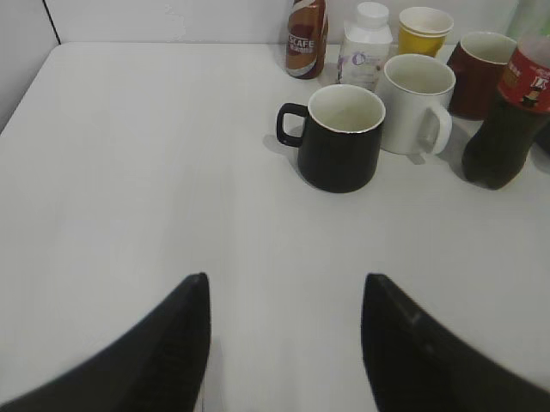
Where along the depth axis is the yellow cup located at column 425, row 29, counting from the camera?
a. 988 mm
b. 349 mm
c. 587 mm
c.
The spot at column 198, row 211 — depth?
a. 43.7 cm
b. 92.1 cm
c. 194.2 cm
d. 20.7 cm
a.
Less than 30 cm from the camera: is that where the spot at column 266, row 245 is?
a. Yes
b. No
b.
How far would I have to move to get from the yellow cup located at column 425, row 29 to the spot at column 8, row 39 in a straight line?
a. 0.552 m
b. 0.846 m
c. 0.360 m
a.
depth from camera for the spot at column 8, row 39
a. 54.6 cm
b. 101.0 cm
a.
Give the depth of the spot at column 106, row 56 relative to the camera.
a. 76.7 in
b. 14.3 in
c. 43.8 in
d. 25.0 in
d.
